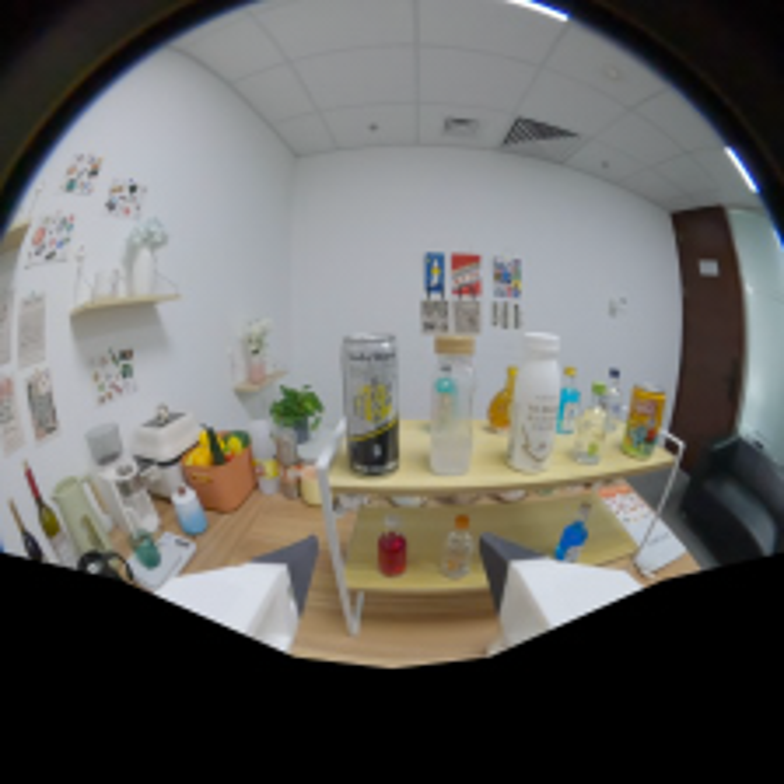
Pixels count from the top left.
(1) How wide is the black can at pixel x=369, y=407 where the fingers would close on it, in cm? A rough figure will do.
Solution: The black can at pixel x=369, y=407 is roughly 5 cm across.
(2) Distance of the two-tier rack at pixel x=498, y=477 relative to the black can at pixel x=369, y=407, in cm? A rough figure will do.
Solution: distance from the black can at pixel x=369, y=407 to the two-tier rack at pixel x=498, y=477 is roughly 16 cm
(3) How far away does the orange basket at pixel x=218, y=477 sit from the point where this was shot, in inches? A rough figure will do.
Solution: The orange basket at pixel x=218, y=477 appears at a camera distance of 26 in.
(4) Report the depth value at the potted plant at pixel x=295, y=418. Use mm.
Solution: The range from the camera to the potted plant at pixel x=295, y=418 is 1450 mm.
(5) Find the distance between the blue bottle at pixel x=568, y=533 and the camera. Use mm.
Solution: The camera is separated from the blue bottle at pixel x=568, y=533 by 341 mm.
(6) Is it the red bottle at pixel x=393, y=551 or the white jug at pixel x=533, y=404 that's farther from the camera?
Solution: For the red bottle at pixel x=393, y=551 versus the white jug at pixel x=533, y=404, the deeper object is the red bottle.
